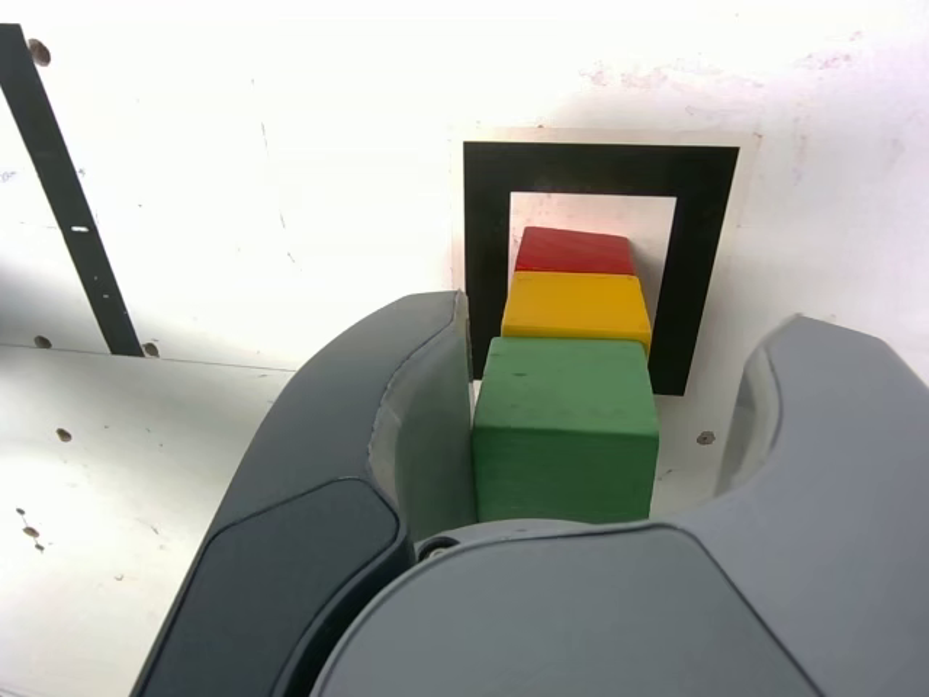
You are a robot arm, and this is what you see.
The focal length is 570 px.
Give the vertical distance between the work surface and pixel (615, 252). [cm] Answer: 1.7
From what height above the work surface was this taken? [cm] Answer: 21.8
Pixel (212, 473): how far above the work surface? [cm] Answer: 0.0
